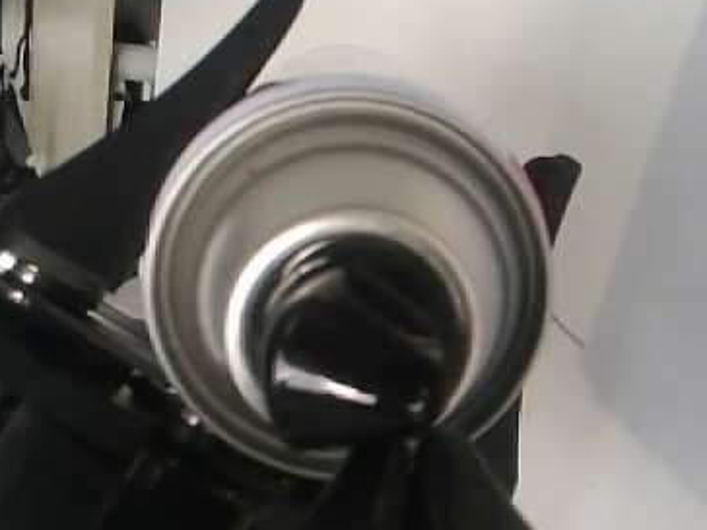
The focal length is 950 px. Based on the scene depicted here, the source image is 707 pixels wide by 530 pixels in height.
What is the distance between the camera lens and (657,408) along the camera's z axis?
28.5 centimetres

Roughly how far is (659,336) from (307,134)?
19.3 centimetres

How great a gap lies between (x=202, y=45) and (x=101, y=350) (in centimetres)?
61.3

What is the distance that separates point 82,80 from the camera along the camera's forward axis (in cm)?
147.3

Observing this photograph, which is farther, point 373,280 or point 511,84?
point 511,84

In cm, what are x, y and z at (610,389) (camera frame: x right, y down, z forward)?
(8.3, 4.0, 30.5)

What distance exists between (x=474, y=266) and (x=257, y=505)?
67 millimetres

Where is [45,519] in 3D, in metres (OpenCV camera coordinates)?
(-0.054, 0.045, 0.170)

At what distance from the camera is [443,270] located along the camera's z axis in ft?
0.38

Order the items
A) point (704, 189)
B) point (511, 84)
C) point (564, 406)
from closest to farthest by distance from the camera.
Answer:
point (704, 189), point (564, 406), point (511, 84)

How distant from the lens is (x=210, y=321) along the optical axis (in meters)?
0.13

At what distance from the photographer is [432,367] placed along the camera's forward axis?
111 mm

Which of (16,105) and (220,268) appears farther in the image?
(16,105)

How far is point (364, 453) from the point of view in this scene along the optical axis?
0.11 meters

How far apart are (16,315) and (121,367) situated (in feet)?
0.07

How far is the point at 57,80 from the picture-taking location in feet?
5.55

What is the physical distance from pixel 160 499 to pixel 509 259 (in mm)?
79

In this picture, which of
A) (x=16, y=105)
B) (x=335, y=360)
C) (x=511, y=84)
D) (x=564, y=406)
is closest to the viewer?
(x=335, y=360)

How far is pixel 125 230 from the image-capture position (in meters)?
0.17

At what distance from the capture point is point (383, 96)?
0.12m

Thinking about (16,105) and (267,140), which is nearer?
(267,140)

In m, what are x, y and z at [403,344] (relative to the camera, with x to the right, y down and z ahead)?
(0.006, 0.009, 0.110)

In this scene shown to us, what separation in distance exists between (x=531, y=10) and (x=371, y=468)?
279 mm
